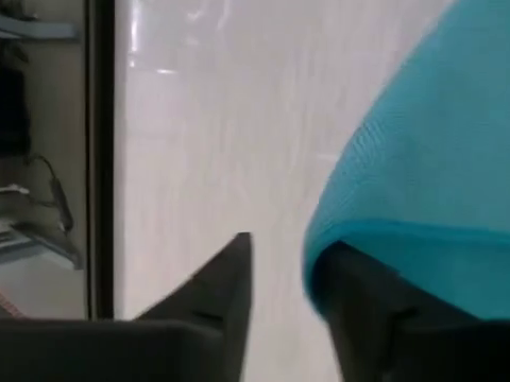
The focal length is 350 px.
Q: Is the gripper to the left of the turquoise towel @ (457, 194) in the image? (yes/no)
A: yes
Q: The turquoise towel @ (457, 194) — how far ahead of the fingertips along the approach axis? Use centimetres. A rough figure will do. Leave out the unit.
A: 2
